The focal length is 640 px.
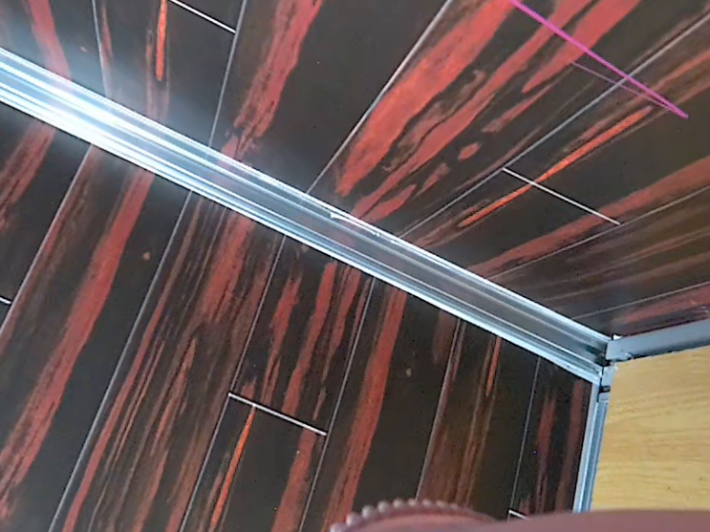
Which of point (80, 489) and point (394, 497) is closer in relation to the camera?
point (80, 489)

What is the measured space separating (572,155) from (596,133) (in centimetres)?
3.0

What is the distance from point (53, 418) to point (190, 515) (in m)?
0.16

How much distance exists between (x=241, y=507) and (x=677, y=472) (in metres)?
0.40

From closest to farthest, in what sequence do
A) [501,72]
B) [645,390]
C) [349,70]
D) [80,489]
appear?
[501,72] → [349,70] → [80,489] → [645,390]

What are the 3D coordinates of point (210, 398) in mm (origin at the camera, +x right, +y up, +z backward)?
(-148, -127, -638)

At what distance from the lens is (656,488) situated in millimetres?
604

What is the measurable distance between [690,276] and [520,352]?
23.2 cm

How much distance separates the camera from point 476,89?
0.44 m

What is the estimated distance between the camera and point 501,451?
73.9 centimetres

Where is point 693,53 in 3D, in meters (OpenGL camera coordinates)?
(0.179, 0.106, -0.362)

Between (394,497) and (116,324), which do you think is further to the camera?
(394,497)

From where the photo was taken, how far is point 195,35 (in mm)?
483

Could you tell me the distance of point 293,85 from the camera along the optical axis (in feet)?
1.65

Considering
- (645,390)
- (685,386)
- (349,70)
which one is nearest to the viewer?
(349,70)

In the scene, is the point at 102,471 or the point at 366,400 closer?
the point at 102,471

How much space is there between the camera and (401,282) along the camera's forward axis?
0.73 meters

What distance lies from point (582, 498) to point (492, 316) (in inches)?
8.19

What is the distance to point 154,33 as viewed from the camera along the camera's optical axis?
49.8 cm

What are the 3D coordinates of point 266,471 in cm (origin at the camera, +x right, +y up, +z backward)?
(-9.2, -19.6, -64.1)

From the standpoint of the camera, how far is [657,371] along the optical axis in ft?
2.17

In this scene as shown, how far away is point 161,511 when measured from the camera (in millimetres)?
596

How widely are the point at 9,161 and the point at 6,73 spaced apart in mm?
83
